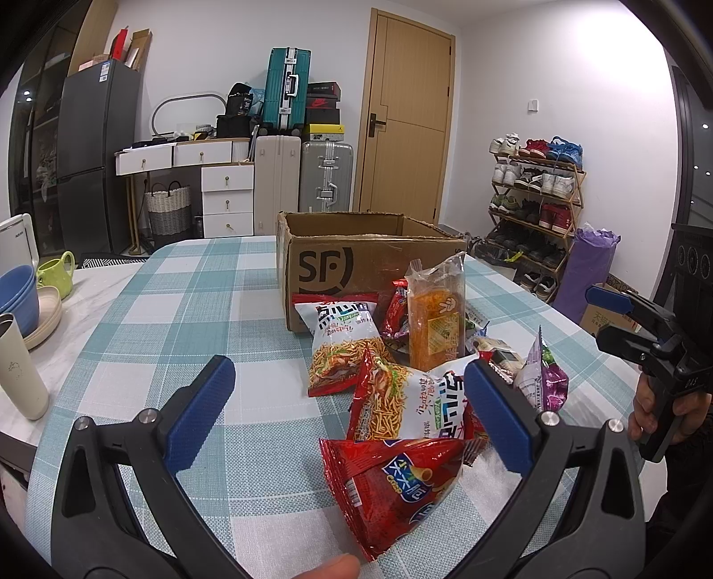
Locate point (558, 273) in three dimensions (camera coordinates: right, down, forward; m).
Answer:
(1.921, -0.044, 2.031)

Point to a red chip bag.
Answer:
[392, 486]

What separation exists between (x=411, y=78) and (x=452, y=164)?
1.35 metres

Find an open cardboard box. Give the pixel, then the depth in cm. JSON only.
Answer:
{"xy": [370, 263], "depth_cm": 36.5}

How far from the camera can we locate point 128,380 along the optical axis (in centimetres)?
21.8

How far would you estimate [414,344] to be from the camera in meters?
0.25

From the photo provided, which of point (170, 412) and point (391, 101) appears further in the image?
point (391, 101)

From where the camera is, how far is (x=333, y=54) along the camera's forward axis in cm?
224.2

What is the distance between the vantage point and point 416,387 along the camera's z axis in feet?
0.65

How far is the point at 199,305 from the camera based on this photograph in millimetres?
389

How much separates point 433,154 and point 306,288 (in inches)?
141.07

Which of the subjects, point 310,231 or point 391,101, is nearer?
point 310,231

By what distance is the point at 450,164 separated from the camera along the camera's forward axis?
347.6 cm

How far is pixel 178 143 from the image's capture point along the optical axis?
1.70 metres

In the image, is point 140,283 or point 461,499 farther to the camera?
point 140,283

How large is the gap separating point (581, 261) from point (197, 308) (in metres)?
2.48

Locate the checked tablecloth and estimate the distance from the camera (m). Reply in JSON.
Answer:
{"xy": [187, 312], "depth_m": 0.364}

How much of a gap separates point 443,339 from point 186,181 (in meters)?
2.67

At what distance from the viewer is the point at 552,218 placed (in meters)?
2.02

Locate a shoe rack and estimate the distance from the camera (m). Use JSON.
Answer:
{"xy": [535, 209], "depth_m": 2.263}

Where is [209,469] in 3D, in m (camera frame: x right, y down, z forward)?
(-0.115, 0.155, 0.162)

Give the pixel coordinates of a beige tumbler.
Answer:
(18, 374)

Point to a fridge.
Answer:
[94,156]
